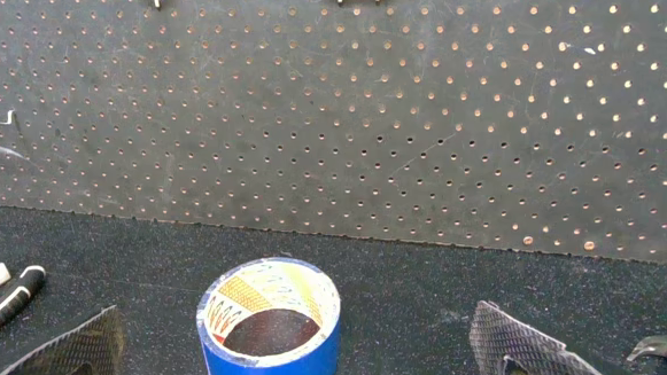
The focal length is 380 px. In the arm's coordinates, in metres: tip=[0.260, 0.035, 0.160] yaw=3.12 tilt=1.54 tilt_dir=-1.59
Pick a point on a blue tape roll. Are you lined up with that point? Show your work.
Blue tape roll: at (269, 321)
Spot straight below the gripper: below the image
Error right in the image ≈ -0.027 m
Error up in the image ≈ 0.127 m
Image right, in the arm's axes = (cos(yaw), sin(yaw)) = (cos(3.12), sin(3.12)) = (-1.000, 0.022)
Image up, in the arm's axes = (-sin(yaw), cos(yaw)) = (-0.022, -1.000)
Move = error right × image right + error up × image up = -0.027 × (-1.000, 0.022) + 0.127 × (-0.022, -1.000) = (0.024, -0.128) m
New position = tip + move = (0.260, 0.035) + (0.024, -0.128) = (0.284, -0.093) m
Length of the move = √(0.024² + (-0.128)²) = 0.130 m
Lined up (within 0.02 m)? 0.130 ≥ 0.02, so no
